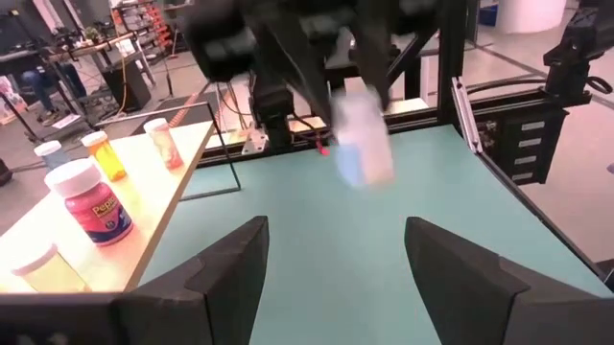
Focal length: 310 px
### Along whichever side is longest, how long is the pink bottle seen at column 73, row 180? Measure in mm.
83

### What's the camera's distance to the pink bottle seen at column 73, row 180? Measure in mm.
261

